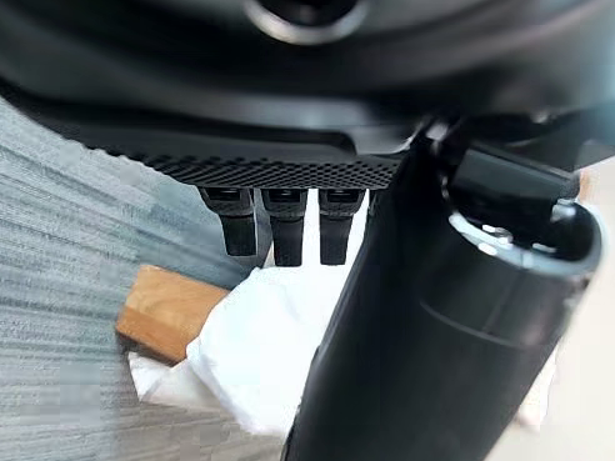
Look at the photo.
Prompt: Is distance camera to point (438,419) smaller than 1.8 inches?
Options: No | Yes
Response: No

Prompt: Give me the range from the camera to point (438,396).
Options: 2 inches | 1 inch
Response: 2 inches

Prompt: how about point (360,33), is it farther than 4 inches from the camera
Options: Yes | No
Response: No

